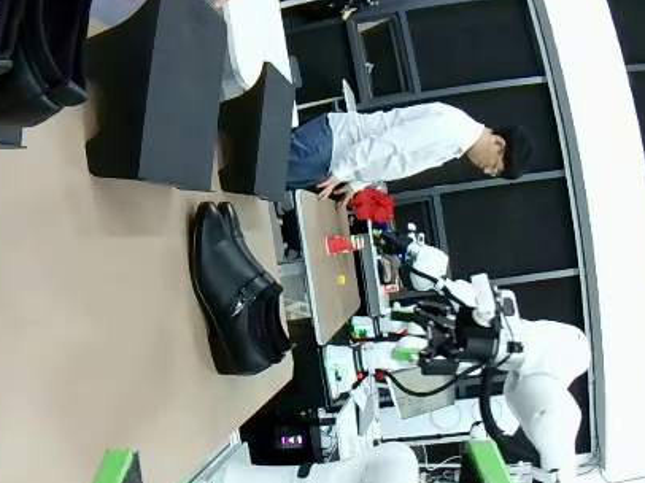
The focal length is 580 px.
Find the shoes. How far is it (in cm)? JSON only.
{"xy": [235, 293], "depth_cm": 83.9}
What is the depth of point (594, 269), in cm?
414.6
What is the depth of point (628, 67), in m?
3.893
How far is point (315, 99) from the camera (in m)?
5.068
